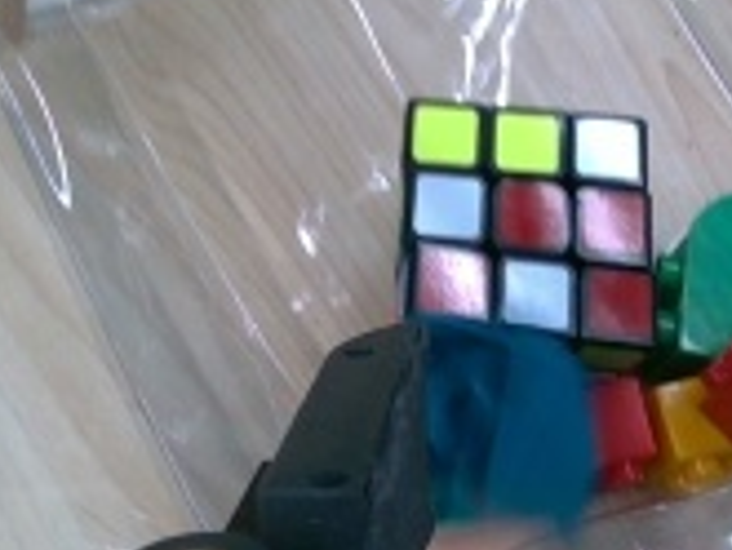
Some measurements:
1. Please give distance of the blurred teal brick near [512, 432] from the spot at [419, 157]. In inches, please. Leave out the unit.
2.5
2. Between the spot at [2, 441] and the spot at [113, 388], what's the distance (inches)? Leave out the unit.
1.1
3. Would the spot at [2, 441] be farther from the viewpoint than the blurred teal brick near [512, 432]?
yes
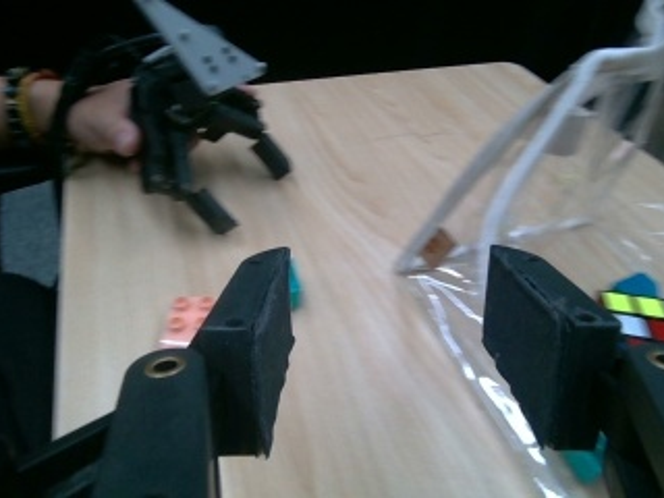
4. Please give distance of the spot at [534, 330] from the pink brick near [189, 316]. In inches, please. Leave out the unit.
9.6
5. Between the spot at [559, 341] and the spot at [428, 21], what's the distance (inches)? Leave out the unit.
57.5
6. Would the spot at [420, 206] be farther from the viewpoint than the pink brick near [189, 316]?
yes
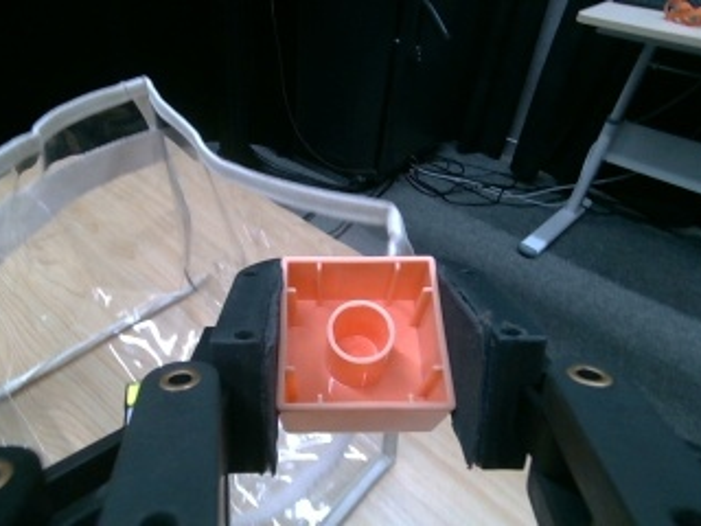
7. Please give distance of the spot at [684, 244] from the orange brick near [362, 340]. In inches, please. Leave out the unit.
82.4
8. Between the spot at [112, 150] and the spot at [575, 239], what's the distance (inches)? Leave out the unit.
67.9
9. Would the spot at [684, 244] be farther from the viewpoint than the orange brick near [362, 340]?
yes
